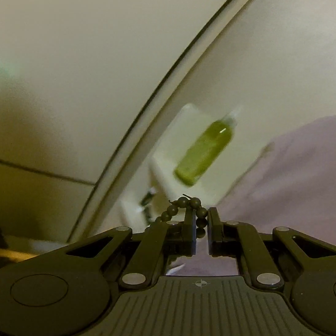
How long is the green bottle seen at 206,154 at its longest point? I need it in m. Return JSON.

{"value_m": 0.155}

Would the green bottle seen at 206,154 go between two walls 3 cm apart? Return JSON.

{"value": false}

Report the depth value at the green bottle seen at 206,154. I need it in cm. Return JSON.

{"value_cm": 42.7}

